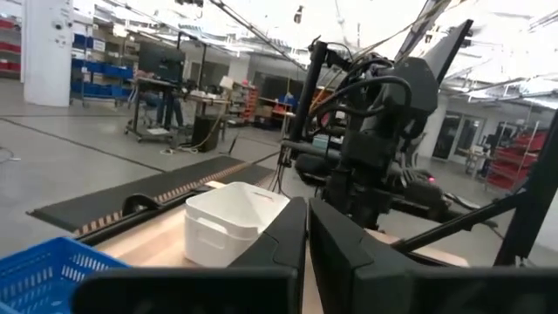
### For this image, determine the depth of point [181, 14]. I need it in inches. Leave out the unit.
189

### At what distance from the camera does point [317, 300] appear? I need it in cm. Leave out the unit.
49

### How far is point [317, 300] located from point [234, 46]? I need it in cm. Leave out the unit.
519

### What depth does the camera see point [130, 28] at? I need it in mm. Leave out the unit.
4762

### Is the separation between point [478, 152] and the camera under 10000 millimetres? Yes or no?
Yes

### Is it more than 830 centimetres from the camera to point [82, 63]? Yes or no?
No

